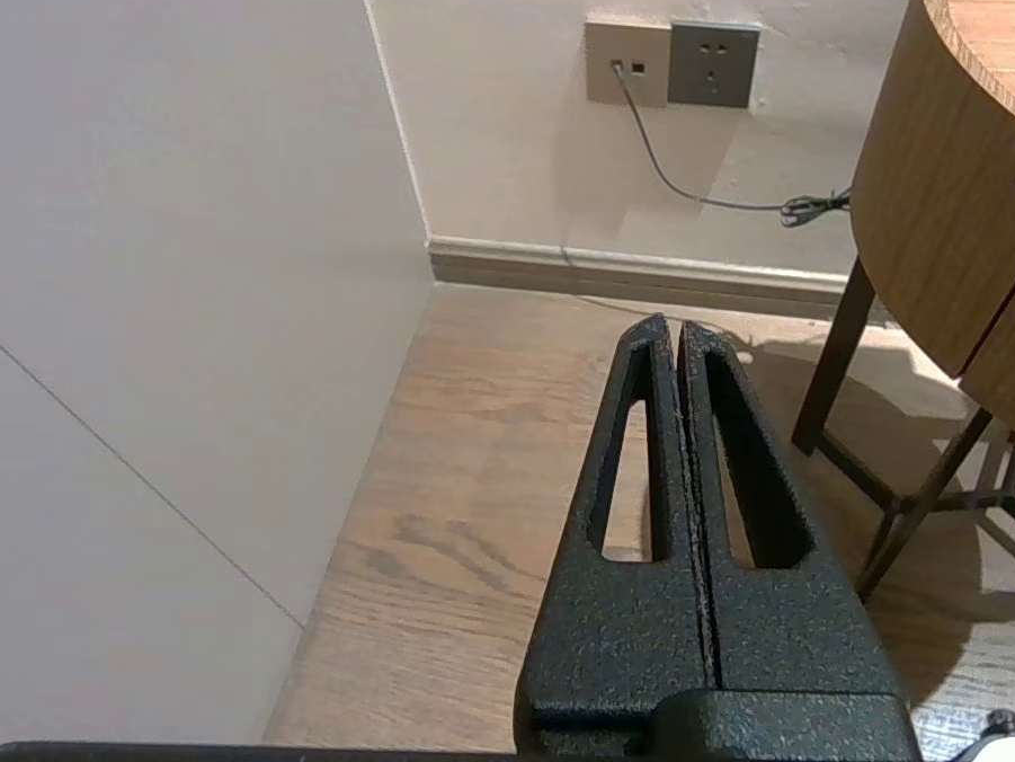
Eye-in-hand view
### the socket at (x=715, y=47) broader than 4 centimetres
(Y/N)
Y.

